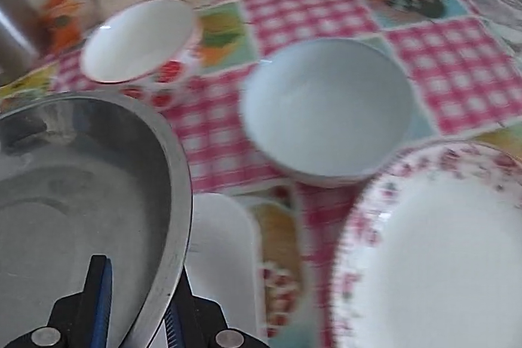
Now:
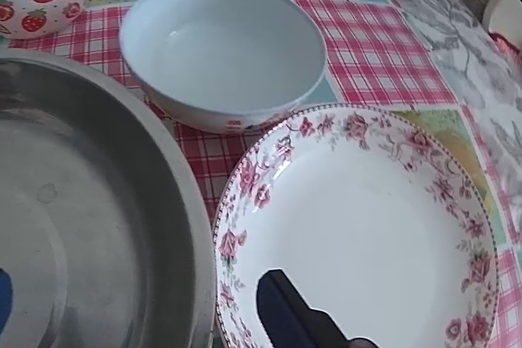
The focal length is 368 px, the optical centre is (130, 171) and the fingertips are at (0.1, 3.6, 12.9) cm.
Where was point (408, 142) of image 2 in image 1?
[496, 166]
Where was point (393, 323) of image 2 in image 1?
[486, 337]
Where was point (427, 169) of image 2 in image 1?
[516, 188]
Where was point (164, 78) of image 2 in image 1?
[283, 143]
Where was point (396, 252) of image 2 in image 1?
[490, 271]
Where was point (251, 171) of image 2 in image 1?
[362, 218]
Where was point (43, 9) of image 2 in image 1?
[169, 87]
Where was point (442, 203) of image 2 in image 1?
out of view
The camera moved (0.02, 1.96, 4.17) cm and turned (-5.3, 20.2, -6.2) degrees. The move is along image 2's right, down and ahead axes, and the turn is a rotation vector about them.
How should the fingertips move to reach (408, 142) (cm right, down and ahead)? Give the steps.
In image 1: (496, 166)
Lens distortion: too large to triangulate
Estimated depth ≈ 18.0 cm
Right of the camera ≈ 17.2 cm
Down from the camera ≈ -1.8 cm
Offset = (right, down, depth) − fingertips = (17.2, -1.8, 18.0) − (0.1, 3.6, 12.9) = (17.1, -5.4, 5.1) cm
If I closed now, would that point be between the fingertips? no
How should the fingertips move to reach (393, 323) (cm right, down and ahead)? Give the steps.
In image 1: (486, 337)
Lens distortion: too large to triangulate
Estimated depth ≈ 14.9 cm
Right of the camera ≈ 14.2 cm
Down from the camera ≈ 8.3 cm
Offset = (right, down, depth) − fingertips = (14.2, 8.3, 14.9) − (0.1, 3.6, 12.9) = (14.1, 4.7, 2.0) cm
If I closed now, would that point be between the fingertips? no
